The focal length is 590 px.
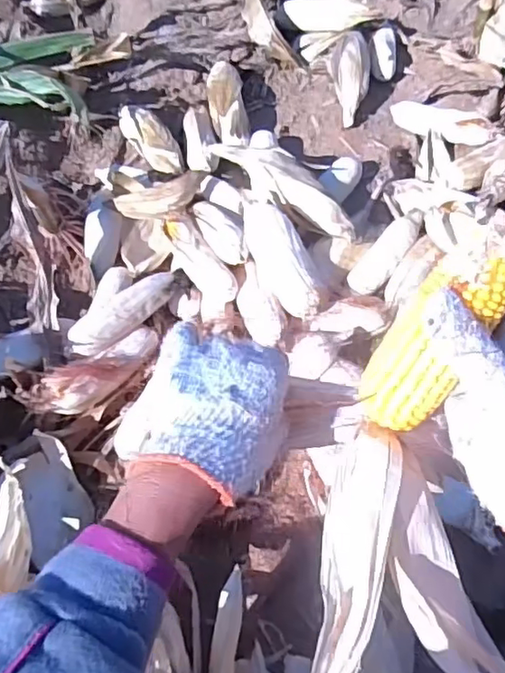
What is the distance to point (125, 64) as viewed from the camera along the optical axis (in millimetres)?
1205

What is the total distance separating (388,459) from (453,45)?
1.114 metres

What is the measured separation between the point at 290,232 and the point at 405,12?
2.496 feet

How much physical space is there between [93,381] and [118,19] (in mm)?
989

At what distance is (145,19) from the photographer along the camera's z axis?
4.397 ft

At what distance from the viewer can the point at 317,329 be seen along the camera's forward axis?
0.878 m

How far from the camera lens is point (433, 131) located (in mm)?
1069

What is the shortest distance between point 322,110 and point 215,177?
0.969 ft

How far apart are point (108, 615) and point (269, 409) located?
143 millimetres

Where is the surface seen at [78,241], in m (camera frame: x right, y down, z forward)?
(-0.299, -0.163, 0.997)

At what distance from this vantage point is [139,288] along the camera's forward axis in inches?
34.10

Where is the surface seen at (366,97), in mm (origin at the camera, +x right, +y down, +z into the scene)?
(222, -467, 1131)

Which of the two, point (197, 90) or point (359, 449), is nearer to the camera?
point (359, 449)

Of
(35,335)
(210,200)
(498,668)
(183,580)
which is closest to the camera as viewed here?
(498,668)

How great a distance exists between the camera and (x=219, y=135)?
1069 mm

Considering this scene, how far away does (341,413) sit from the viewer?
406mm

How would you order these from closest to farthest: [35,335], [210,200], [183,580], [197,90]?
[183,580] → [35,335] → [210,200] → [197,90]

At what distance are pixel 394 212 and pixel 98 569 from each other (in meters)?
0.863

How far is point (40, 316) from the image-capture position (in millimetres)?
853

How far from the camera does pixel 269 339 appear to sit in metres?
0.834

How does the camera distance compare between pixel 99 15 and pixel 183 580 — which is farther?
pixel 99 15

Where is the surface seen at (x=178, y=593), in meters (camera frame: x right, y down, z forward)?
(-0.090, 0.312, 0.724)

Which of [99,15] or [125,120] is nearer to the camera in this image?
[125,120]
